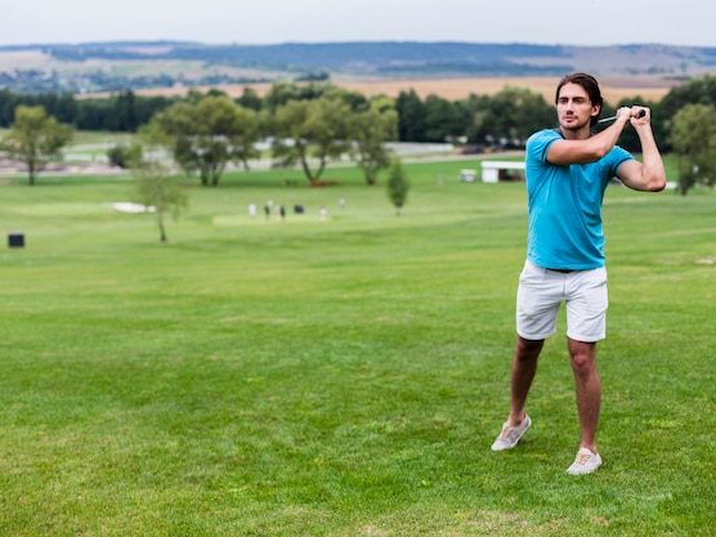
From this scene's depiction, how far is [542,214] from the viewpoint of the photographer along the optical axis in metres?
6.76

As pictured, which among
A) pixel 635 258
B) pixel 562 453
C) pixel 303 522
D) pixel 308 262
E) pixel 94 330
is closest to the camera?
pixel 303 522

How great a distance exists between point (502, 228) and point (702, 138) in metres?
24.7

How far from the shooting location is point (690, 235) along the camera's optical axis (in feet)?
102

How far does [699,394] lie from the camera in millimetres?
8583

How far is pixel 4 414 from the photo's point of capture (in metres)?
9.29

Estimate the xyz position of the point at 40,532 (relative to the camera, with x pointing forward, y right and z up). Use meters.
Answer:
(6.10, -2.01, -1.67)

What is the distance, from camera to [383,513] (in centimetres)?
615

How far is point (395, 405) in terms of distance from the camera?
9.02 m

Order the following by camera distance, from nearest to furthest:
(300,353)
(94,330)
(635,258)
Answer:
(300,353) < (94,330) < (635,258)

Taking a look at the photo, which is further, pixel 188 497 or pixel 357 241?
pixel 357 241

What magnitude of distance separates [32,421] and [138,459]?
6.05 ft

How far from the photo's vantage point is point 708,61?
2170 cm

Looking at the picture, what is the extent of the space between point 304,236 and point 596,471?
42.1 meters

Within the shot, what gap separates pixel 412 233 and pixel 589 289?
133 ft

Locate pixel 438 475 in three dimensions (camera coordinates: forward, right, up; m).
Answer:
(6.86, 0.57, -1.48)

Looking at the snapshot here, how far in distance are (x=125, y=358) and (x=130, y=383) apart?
6.09 feet

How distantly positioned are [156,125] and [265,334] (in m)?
46.5

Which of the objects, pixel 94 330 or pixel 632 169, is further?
pixel 94 330

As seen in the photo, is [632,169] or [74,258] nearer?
[632,169]

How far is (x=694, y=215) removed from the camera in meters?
41.5

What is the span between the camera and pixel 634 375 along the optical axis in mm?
9644

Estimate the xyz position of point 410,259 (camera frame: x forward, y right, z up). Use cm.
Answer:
(3130, 169, 29)
